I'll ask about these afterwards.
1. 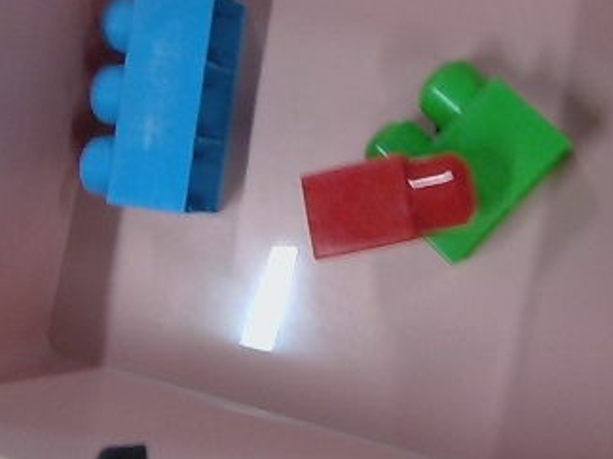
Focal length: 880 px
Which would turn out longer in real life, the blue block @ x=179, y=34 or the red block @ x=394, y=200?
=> the blue block
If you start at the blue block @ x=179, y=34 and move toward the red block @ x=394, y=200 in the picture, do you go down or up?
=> down
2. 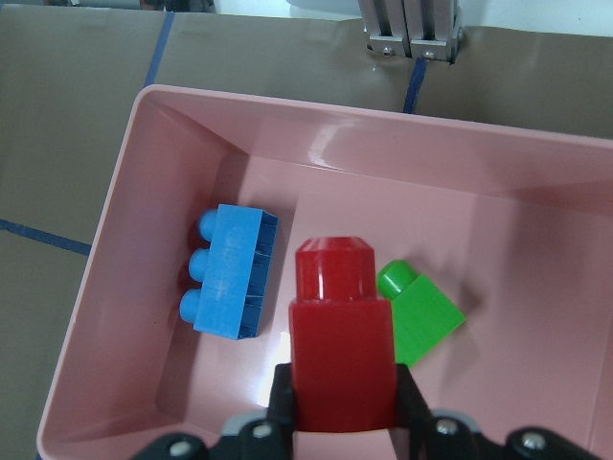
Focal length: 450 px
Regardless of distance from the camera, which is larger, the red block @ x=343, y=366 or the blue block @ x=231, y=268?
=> the blue block
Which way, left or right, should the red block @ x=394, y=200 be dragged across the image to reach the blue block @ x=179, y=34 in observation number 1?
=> left
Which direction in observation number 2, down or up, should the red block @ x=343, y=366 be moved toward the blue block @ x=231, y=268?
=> up
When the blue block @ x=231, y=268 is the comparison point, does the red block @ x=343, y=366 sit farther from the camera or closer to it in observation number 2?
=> closer
